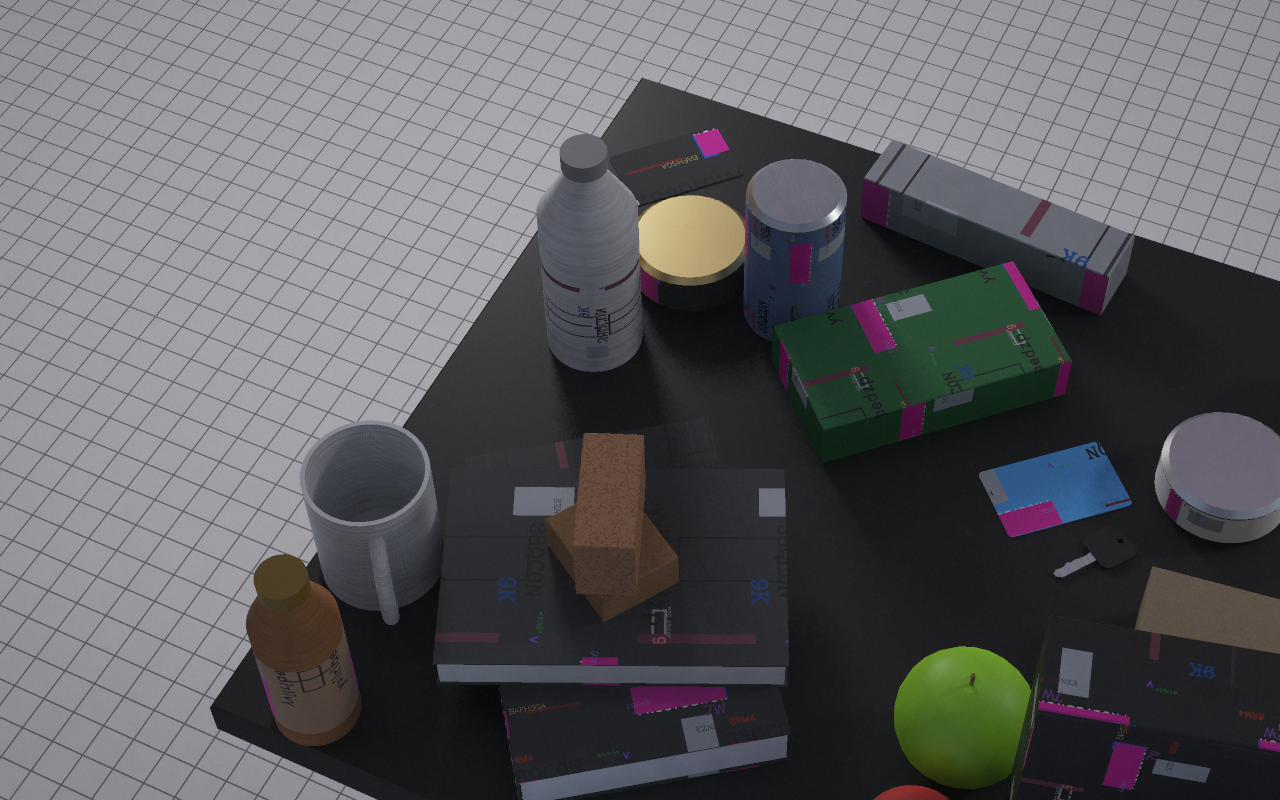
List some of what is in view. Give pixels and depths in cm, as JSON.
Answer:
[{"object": "card", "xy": [676, 165], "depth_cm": 157.0}, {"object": "box", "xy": [609, 514], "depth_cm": 121.6}]

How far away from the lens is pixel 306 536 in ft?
7.463

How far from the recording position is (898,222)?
1516 millimetres

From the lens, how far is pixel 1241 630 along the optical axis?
4.118 ft

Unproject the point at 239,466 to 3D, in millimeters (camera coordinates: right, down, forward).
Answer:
(-440, 73, 2334)

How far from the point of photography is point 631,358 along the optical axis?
1.459m

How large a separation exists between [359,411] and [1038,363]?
3.723 feet

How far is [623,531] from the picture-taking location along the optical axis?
120.8 cm

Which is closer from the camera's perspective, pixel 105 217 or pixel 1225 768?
pixel 1225 768

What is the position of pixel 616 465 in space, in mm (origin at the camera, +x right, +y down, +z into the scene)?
(-14, 38, 1237)

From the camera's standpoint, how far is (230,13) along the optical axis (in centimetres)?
278.9

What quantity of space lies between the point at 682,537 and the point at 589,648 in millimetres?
96

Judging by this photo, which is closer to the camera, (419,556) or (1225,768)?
(1225,768)

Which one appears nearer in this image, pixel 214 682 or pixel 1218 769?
pixel 1218 769

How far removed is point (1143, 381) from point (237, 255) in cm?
137.2

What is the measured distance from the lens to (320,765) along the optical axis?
128.9cm

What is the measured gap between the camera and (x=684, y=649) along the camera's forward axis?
1.250 m

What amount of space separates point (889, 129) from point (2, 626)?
3.942 feet
